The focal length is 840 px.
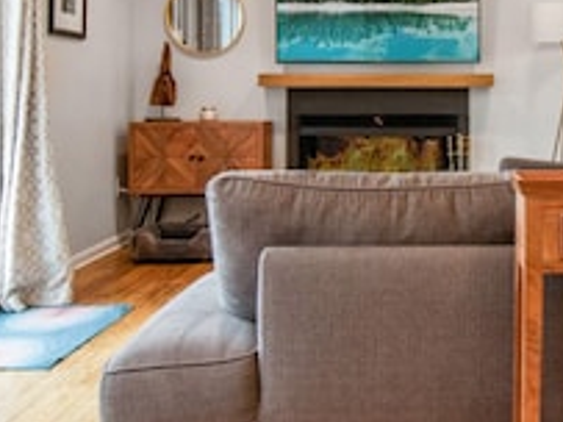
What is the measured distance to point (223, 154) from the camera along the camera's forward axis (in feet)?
18.6

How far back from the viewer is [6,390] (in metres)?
3.30

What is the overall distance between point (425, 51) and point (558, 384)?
169 inches

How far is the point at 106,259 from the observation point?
5.62m

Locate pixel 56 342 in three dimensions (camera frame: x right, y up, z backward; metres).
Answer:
(-0.89, -0.53, -3.83)

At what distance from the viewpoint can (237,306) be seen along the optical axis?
7.22ft

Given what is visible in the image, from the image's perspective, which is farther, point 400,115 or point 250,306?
point 400,115

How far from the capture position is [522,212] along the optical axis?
176 centimetres

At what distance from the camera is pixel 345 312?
199cm

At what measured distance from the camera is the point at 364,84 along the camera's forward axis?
5.87 m

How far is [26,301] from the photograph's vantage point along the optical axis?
449cm

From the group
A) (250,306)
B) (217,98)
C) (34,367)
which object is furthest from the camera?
(217,98)

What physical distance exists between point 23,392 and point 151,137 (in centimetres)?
274

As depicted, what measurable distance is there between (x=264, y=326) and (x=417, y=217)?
1.42 feet

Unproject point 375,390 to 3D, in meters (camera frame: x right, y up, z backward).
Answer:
(0.23, -0.42, -2.02)

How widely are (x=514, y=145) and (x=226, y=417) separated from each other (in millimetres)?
4397

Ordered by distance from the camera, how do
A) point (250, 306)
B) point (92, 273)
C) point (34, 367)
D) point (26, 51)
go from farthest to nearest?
point (92, 273) > point (26, 51) > point (34, 367) > point (250, 306)

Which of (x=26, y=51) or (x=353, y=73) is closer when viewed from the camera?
(x=26, y=51)

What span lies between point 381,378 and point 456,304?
0.82ft

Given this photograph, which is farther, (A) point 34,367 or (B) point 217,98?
(B) point 217,98

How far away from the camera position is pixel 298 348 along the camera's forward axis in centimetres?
203

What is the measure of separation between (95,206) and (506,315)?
4.05 meters

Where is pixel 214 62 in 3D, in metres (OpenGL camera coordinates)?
(-0.45, 1.08, -6.20)
